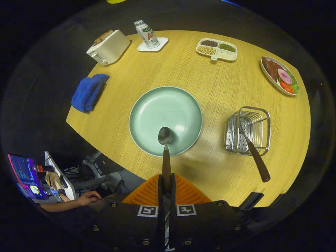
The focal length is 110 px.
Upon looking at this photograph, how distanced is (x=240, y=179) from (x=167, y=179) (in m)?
0.243

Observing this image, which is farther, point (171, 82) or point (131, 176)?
point (131, 176)

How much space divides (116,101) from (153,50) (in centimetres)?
30.8

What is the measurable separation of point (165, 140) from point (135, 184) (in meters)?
1.283

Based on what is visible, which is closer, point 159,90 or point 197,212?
point 197,212

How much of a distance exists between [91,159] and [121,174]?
0.547m

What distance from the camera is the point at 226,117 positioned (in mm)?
286

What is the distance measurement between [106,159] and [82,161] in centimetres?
96.5

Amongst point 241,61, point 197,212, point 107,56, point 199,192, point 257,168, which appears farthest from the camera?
point 107,56

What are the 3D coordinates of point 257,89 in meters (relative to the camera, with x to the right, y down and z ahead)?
(0.294, -0.143, 0.272)

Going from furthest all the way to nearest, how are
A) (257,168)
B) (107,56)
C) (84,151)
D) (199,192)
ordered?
(84,151) > (107,56) > (257,168) > (199,192)

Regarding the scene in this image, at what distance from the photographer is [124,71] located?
1.399 ft

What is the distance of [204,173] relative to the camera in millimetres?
266

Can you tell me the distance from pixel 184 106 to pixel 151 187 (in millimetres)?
259

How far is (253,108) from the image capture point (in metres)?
0.177

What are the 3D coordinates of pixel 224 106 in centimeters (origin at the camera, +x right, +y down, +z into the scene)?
(16.1, -6.5, 29.3)

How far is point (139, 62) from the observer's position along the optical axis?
41.8 centimetres

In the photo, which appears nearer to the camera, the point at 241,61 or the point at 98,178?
the point at 241,61

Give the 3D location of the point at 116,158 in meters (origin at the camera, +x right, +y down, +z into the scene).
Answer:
(-0.176, 0.125, 0.352)

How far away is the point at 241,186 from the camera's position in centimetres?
22.6

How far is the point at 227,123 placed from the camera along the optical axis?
262 millimetres

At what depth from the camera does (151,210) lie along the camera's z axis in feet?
0.192

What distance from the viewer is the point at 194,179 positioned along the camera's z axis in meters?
0.270
